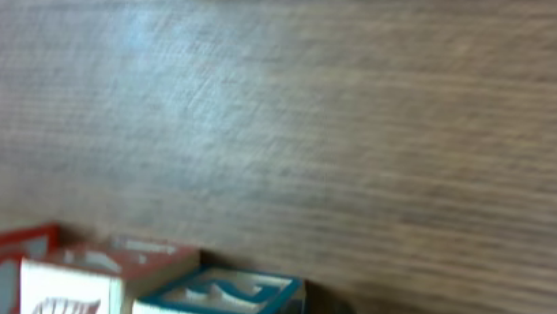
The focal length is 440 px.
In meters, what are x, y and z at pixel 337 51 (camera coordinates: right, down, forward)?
(0.014, -0.026, 0.106)

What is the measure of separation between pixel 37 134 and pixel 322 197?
0.306 feet

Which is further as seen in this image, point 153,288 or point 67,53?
point 67,53

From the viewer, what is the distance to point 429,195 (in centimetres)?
9.9

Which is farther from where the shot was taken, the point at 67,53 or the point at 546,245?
the point at 67,53

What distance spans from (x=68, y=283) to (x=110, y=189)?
41 millimetres

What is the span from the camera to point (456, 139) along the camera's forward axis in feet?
0.317

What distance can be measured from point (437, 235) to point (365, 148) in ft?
0.086

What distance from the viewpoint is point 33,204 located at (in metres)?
0.145

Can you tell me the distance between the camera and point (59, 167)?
0.461 feet

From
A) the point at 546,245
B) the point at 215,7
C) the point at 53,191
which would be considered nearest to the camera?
the point at 546,245

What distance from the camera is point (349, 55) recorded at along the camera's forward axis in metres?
0.105

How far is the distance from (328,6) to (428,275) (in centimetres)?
6.8

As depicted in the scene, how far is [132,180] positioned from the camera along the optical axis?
13.0 centimetres

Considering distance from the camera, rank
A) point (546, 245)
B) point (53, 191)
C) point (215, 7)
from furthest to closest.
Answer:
point (53, 191)
point (215, 7)
point (546, 245)

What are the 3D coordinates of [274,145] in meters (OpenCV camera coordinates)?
(-0.001, -0.003, 0.113)

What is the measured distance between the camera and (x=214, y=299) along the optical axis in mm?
98

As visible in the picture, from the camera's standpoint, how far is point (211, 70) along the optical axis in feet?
0.392

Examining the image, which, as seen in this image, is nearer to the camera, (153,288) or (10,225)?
(153,288)

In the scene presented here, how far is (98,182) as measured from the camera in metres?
0.135

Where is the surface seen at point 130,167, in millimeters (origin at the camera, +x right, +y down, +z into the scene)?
(-42, 3, 130)

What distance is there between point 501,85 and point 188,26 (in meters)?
0.081

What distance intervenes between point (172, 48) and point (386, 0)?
0.193ft
